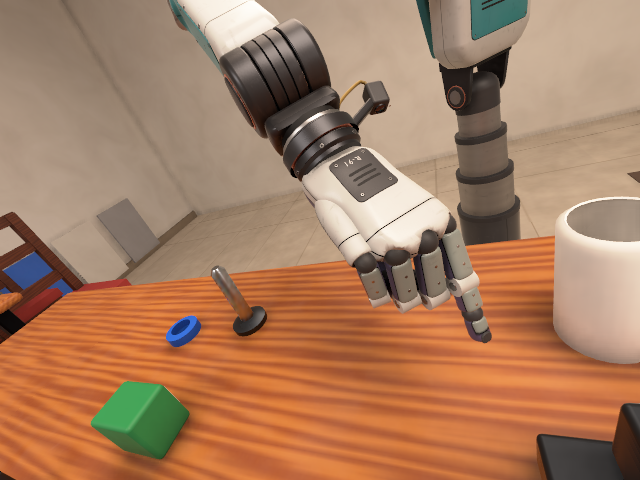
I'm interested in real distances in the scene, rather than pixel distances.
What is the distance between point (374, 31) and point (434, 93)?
662mm

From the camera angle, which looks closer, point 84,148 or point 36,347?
point 36,347

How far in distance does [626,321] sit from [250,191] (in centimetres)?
347.5

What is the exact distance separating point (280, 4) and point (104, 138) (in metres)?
2.130

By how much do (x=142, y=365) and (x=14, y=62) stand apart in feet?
11.176

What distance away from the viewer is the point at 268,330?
0.422 metres

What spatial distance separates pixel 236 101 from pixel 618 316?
33.0 cm

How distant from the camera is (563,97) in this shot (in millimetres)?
2196

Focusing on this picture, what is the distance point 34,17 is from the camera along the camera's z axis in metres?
2.620

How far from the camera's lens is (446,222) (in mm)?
193

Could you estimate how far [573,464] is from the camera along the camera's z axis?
17.6 centimetres

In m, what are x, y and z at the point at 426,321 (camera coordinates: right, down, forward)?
(0.120, 0.092, 0.339)

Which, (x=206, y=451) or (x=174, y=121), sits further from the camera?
(x=174, y=121)

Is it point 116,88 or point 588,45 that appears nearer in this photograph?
point 588,45

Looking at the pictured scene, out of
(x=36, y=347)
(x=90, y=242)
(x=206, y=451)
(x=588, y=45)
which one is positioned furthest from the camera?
(x=90, y=242)

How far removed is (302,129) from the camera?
8.60 inches

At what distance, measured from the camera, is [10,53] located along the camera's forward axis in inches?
95.96

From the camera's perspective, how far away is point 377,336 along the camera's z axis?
0.346 meters

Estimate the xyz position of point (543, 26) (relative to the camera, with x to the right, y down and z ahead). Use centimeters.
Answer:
(149.7, -143.0, 201.4)

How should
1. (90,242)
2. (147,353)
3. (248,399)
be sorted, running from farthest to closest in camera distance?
(90,242) → (147,353) → (248,399)

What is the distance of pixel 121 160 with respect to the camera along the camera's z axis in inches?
123.53

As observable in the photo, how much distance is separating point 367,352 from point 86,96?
12.421ft

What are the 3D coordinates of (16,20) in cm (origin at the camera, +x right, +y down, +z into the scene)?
(-252.7, -182.7, 250.3)
